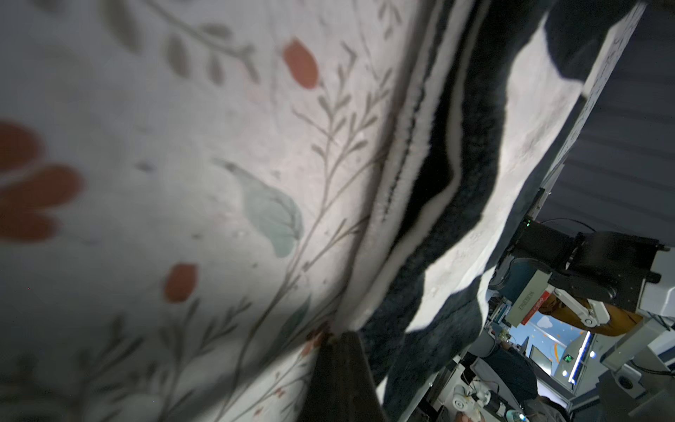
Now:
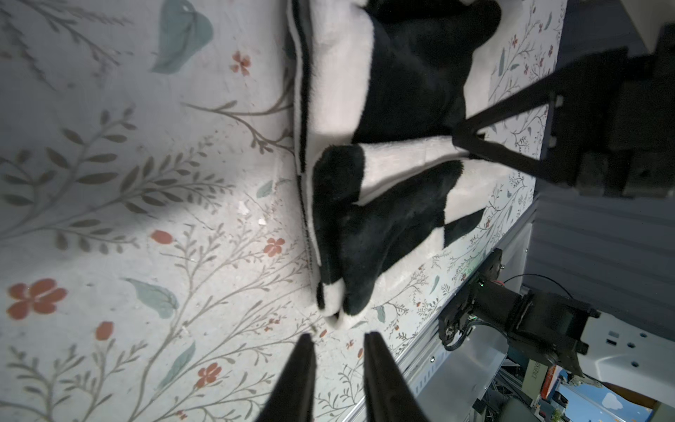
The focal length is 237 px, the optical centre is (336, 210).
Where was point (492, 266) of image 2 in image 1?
[533, 206]
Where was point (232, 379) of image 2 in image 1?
hidden
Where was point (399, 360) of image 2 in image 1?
hidden
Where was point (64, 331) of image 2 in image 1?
[92, 287]
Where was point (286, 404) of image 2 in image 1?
on the gripper
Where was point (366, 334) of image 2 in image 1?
moved
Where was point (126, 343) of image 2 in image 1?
[218, 304]
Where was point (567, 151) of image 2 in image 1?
moved
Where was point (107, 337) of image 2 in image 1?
[186, 296]
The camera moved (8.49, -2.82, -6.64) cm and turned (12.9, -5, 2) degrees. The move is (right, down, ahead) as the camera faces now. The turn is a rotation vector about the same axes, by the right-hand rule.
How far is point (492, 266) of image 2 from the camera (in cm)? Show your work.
In image 1: (533, 206)
Lens distortion: small
Without the rotation = (533, 206) rotated by (-12.9, 5, -2) degrees = (576, 254)
Shift in x = 576 - 492 = 84 px
Pixels from centre = 576 - 336 = 240 px
Depth = (focal length * move right - pixels from centre * move ahead) / shift = (237 * 8.49 - 240 * (-6.64)) / 84 = (2012.13 - (-1593.6)) / 84 = 3605.73 / 84 = 42.9 cm
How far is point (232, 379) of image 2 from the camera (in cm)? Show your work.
In image 1: hidden, so can't triangulate
Estimated depth ~ 16.5 cm
